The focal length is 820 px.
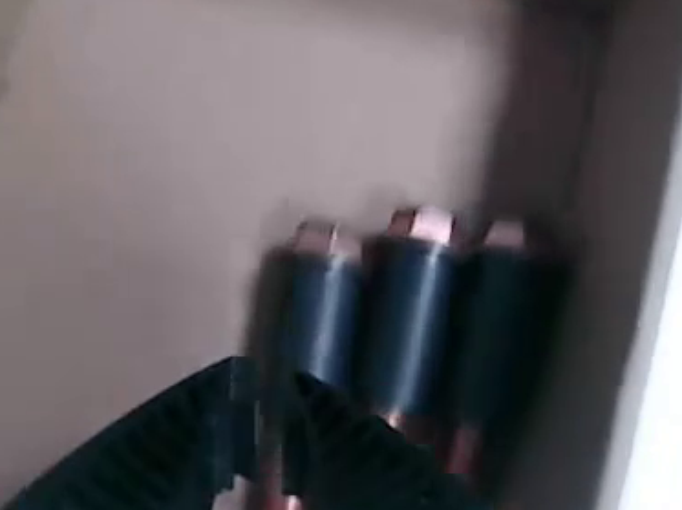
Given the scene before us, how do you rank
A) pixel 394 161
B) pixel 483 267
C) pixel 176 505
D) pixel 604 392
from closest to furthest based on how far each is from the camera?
1. pixel 176 505
2. pixel 604 392
3. pixel 483 267
4. pixel 394 161

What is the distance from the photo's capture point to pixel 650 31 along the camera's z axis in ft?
0.57

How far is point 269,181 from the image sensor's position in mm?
198

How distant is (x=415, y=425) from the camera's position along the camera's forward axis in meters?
0.18

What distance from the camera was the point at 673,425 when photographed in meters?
0.19

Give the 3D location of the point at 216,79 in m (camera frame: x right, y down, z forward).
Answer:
(-0.031, -0.044, 0.204)

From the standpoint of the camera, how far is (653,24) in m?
0.17

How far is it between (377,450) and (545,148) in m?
0.11

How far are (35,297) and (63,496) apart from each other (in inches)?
4.04

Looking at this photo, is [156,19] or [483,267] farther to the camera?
[156,19]

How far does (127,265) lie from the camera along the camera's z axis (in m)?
0.19

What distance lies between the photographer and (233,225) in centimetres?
19.6

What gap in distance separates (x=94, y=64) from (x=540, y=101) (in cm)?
11.0

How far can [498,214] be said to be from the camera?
0.20m

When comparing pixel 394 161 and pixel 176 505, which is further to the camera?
pixel 394 161

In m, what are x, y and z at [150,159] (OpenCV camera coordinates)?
(-0.046, -0.023, 0.200)

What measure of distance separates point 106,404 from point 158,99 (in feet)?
0.25

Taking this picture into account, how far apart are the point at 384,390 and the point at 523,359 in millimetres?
30

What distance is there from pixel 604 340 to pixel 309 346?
5.8 cm

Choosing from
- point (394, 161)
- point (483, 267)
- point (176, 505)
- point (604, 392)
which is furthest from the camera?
point (394, 161)

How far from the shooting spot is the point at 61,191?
0.20m

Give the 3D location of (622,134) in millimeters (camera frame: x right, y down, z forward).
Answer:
(58, -25, 172)
